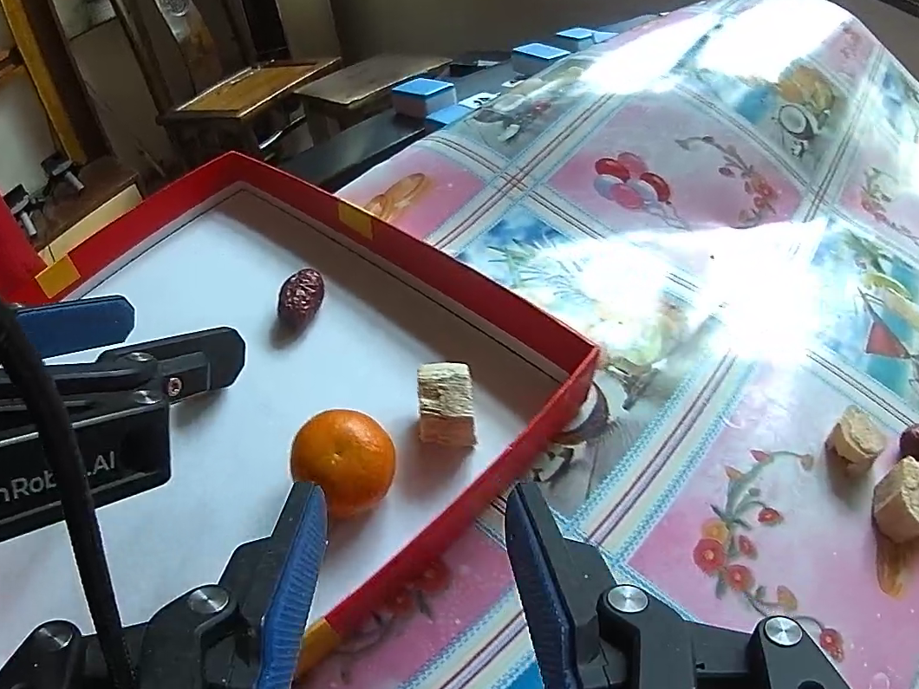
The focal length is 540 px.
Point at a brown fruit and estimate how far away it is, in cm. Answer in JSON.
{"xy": [304, 289], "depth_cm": 22.7}
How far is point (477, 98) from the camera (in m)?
0.356
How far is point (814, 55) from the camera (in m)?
0.290
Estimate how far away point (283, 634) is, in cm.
7.7
